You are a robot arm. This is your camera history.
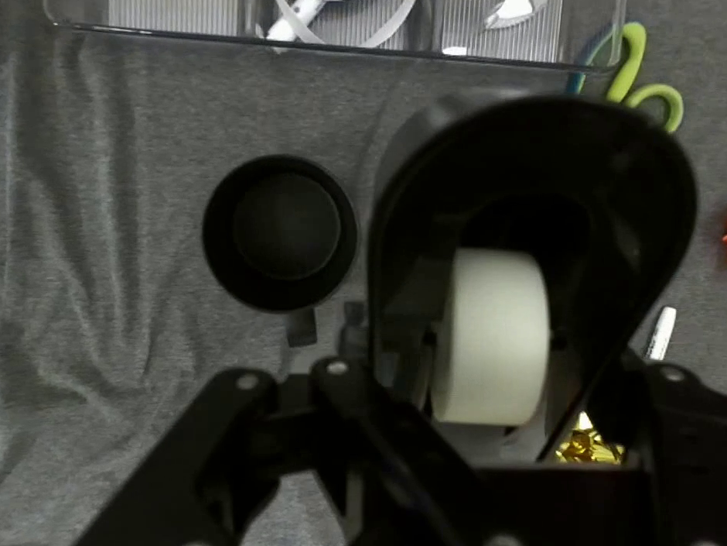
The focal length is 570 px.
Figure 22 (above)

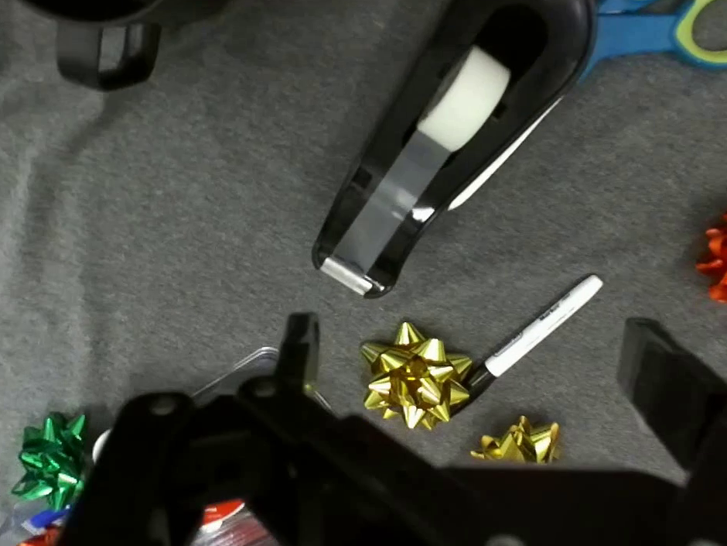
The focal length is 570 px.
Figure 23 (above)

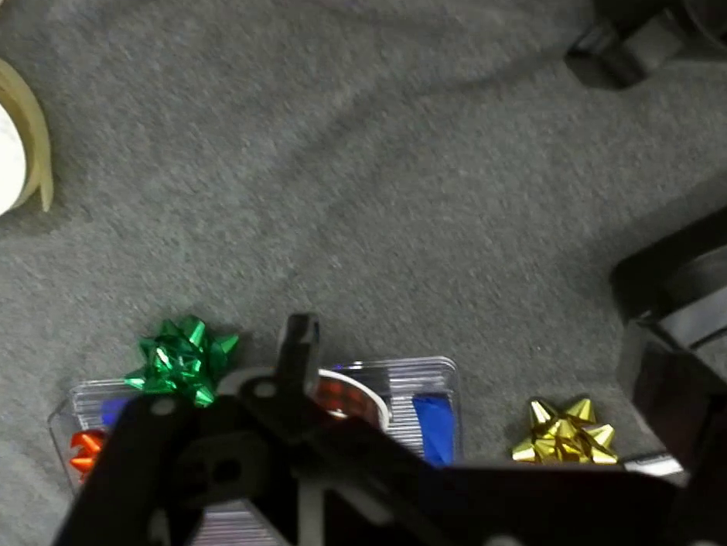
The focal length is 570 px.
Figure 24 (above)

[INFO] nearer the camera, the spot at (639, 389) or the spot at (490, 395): The spot at (639, 389).
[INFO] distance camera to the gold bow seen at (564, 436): 35.3 cm.
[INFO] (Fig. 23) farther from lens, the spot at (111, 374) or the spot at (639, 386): The spot at (111, 374).
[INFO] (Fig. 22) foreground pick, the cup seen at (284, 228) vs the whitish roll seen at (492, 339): The whitish roll.
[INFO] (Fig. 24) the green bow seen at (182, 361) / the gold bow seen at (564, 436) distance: 23.9 cm.
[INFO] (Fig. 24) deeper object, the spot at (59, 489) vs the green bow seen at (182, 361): The spot at (59, 489).
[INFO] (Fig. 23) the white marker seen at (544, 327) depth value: 34.5 cm.
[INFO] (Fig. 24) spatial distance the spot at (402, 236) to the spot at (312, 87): 9.6 cm.
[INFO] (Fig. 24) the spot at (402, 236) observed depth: 33.1 cm.
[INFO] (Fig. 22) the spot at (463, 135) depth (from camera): 9.7 cm.
